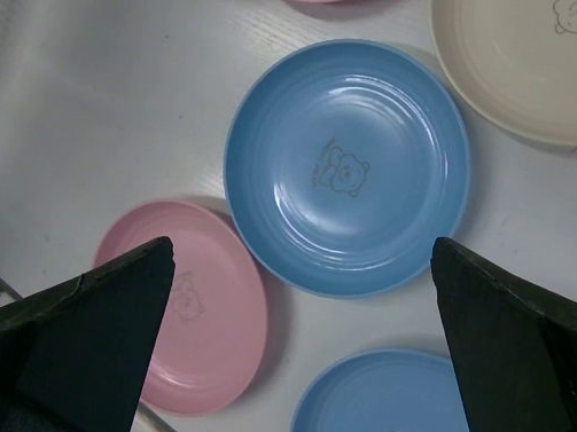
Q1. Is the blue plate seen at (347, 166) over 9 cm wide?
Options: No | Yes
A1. Yes

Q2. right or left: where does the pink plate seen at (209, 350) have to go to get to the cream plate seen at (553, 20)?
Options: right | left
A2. right

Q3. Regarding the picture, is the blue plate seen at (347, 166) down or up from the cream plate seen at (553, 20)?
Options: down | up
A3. down

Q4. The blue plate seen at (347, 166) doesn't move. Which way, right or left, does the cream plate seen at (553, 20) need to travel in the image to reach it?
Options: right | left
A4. left

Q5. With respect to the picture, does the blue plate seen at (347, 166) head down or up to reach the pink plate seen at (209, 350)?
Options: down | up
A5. down

